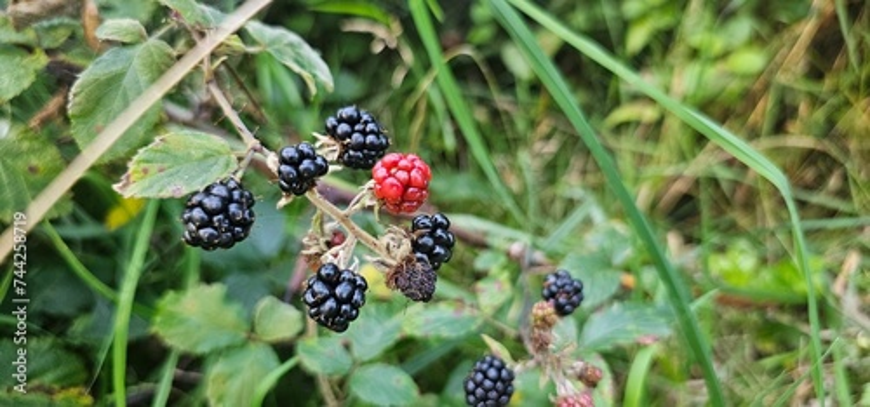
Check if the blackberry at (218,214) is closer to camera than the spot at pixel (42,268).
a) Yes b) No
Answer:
a) Yes
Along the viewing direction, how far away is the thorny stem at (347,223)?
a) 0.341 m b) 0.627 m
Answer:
a) 0.341 m
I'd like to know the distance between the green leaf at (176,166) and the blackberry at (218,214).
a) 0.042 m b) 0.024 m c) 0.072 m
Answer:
b) 0.024 m
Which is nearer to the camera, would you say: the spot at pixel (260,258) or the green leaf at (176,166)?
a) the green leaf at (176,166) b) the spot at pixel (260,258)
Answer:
a) the green leaf at (176,166)
